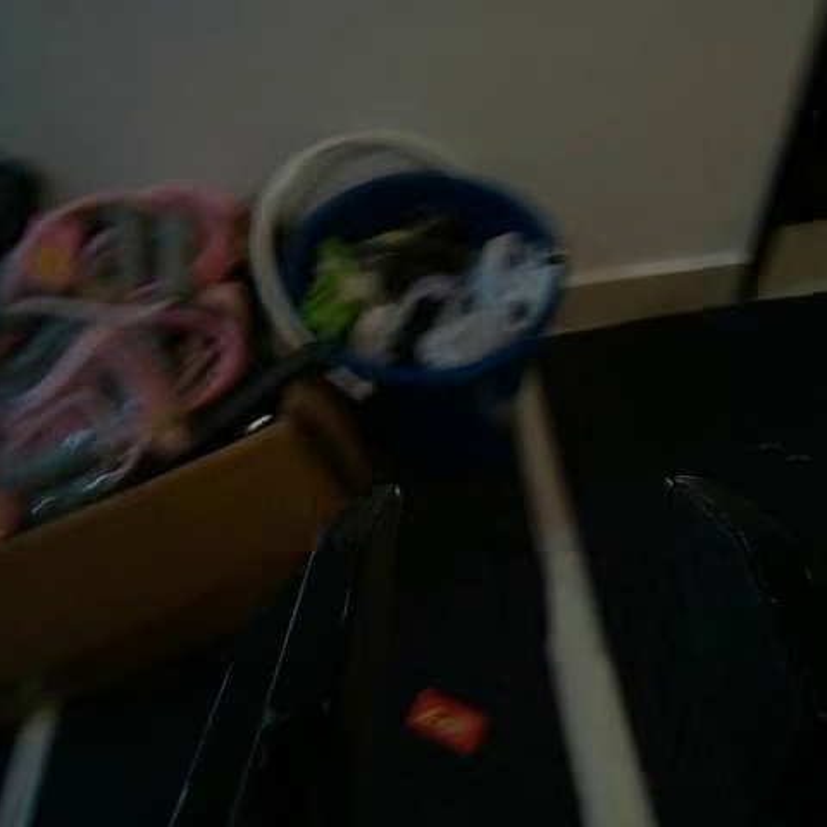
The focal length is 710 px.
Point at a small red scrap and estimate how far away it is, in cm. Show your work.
Position in the image: (447, 721)
Edges: (412, 705), (484, 738)
Size in the image = √((484 − 412)² + (738 − 705)²) = 79 px
Physical size ≈ 8.5 cm
Distance from the camera = focal length × physical size ÷ size in the image = 710 × 8.5 ÷ 79 = 76.4 cm
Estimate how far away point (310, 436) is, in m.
0.663
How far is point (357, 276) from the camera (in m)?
0.756
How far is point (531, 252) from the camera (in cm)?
76.9
